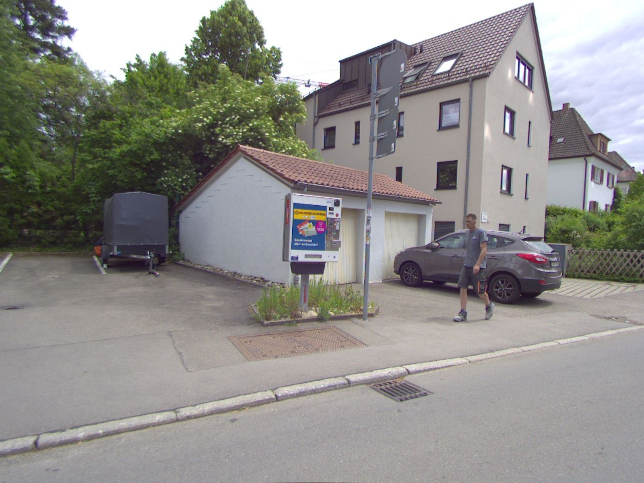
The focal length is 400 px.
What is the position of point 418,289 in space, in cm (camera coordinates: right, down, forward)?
(256, 123, 1053)

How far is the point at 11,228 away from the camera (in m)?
12.5

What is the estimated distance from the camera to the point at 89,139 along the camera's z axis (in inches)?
562

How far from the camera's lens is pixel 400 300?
28.5ft

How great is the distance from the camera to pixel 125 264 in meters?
11.7

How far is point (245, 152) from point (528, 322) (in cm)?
738

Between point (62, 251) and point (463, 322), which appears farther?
point (62, 251)

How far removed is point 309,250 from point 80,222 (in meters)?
11.7

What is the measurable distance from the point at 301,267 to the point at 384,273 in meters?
6.78

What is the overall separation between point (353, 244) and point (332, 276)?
1181 mm

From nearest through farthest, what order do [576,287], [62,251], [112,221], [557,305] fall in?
[557,305] → [112,221] → [576,287] → [62,251]

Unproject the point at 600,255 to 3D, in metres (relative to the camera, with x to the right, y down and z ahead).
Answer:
(10.55, 0.51, 15.20)

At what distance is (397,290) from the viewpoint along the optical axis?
10154 millimetres

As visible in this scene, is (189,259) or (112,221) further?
(189,259)

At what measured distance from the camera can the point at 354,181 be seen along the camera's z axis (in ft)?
38.0

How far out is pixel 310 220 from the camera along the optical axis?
249 inches

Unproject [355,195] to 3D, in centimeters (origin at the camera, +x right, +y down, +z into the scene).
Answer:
(92, -122, 1099)

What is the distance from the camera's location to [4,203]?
483 inches

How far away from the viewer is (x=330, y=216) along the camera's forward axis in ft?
21.3

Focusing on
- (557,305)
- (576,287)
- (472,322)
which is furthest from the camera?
(576,287)

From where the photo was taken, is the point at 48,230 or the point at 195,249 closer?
the point at 195,249

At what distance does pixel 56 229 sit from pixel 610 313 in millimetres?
17472

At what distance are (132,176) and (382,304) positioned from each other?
9.86 m
